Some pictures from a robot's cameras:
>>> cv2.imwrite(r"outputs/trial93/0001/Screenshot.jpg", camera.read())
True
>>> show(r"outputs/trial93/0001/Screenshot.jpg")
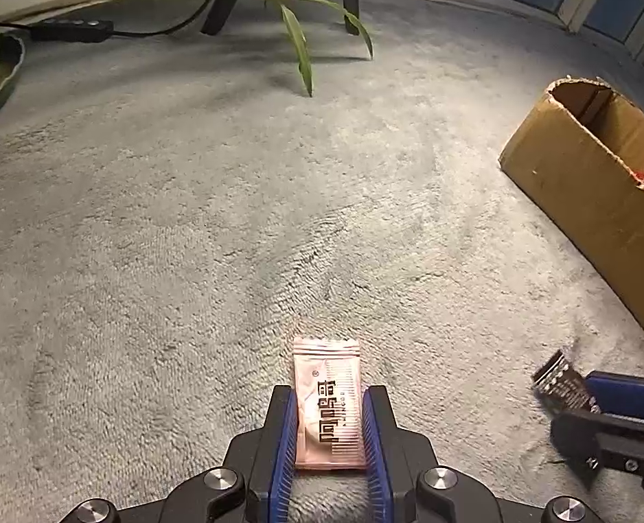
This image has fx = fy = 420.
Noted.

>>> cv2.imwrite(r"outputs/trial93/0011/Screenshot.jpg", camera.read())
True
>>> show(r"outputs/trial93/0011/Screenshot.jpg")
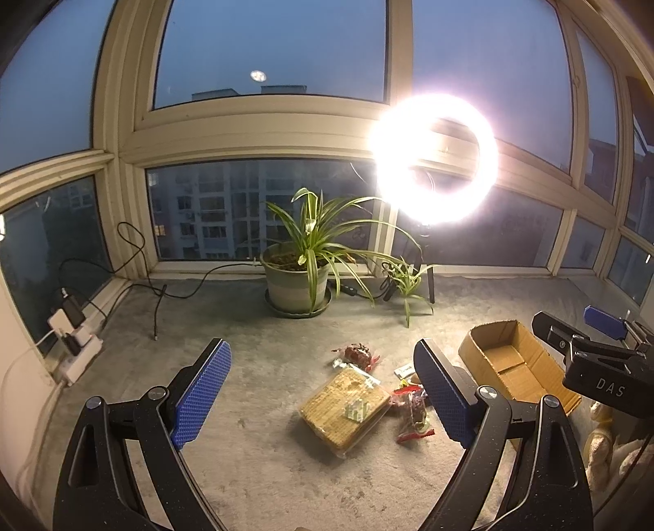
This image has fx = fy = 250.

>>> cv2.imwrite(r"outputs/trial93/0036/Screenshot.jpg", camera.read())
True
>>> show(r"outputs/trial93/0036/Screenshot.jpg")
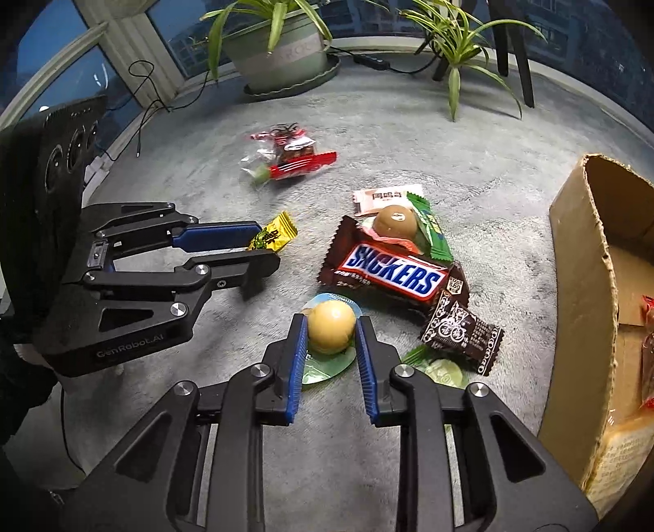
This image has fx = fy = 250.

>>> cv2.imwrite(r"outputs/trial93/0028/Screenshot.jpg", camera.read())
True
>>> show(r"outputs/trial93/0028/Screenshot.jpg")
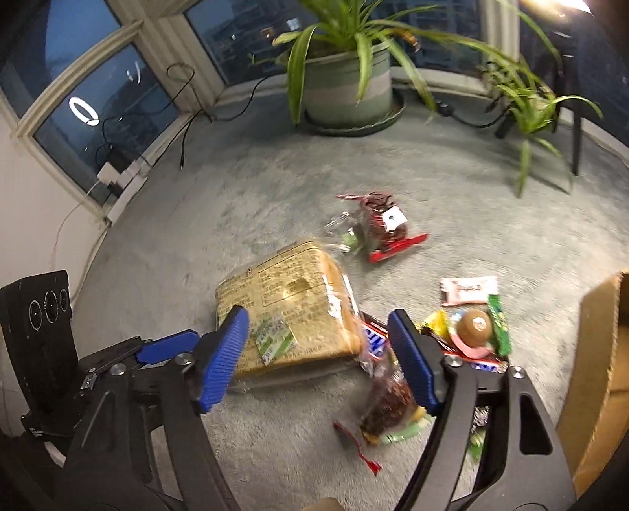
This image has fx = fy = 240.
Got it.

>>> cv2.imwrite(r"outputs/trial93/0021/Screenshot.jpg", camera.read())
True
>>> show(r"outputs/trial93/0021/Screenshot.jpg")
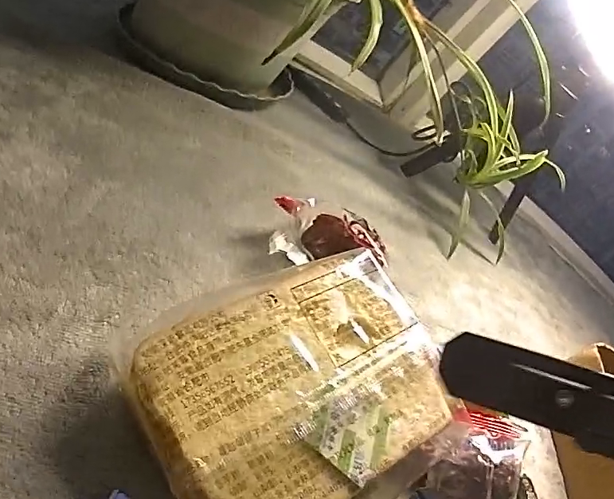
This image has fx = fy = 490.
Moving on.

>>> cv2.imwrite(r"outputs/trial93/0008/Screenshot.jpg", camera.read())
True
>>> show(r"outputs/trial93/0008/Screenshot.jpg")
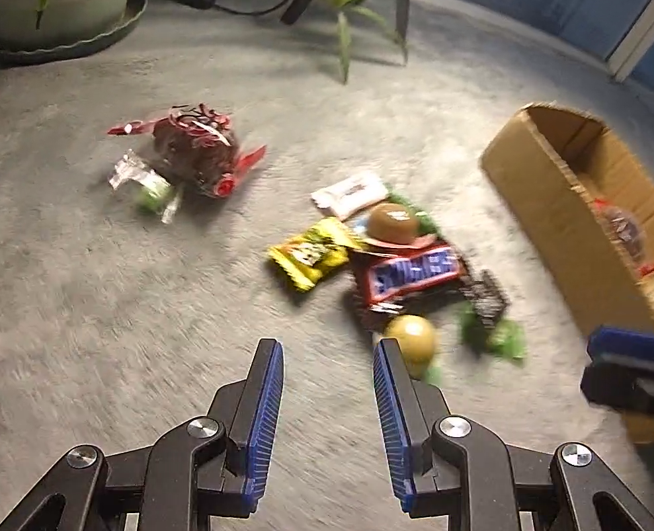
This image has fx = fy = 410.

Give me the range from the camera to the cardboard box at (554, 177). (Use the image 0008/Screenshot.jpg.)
23.3 cm
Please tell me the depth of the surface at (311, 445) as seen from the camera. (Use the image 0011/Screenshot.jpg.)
28.3 cm
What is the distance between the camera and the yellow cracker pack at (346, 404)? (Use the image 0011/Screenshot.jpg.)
30.5 cm
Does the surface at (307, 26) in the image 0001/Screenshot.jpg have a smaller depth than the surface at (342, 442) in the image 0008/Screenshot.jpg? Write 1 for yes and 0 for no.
0
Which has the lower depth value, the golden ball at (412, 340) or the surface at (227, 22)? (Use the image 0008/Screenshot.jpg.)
the golden ball at (412, 340)
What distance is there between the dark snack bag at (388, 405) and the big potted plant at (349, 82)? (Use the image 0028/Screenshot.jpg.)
29.9 cm
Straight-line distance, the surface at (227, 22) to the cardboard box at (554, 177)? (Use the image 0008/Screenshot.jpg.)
30.2 cm
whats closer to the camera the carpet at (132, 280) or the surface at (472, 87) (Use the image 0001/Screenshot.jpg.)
the carpet at (132, 280)
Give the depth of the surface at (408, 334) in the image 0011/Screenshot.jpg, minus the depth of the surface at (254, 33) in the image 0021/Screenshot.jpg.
19.0 cm
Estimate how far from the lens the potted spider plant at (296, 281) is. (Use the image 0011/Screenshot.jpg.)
48.4 cm
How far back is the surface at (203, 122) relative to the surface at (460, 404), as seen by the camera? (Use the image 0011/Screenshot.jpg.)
39.1 cm
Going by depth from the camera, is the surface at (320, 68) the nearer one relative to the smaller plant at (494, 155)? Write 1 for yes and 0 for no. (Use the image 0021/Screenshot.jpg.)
0
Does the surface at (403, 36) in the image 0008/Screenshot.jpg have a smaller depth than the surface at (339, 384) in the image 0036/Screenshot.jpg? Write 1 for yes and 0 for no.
0
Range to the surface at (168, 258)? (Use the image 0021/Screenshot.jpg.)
21.6 cm
